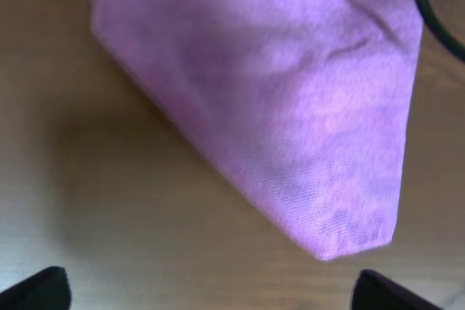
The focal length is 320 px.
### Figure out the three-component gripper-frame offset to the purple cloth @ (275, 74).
The fingertips need to go 0.044 m to the right, 0.040 m up and 0.137 m forward.

